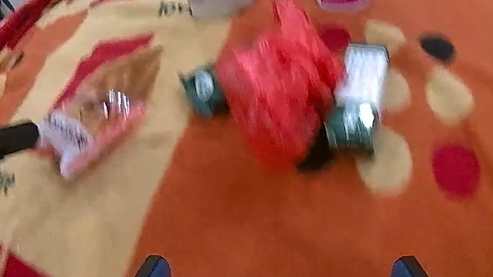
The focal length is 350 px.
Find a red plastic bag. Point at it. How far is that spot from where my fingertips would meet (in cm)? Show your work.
Where the fingertips would meet: pixel (278, 267), depth ~ 12.9 cm
Red plastic bag: pixel (280, 84), depth ~ 16.1 cm
Ahead = object depth - fingertip depth = 16.1 - 12.9 = 3.2 cm
Right of the fingertips ~ 0.1 cm
Down from the fingertips ~ -7.7 cm
Distance = sqrt(ahead**2 + right**2 + down**2) = sqrt(3.2**2 + 0.1**2 + (-7.7)**2) = 8.3 cm
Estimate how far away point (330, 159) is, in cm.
18.5
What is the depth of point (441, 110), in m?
0.184
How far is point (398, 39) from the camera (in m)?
0.226
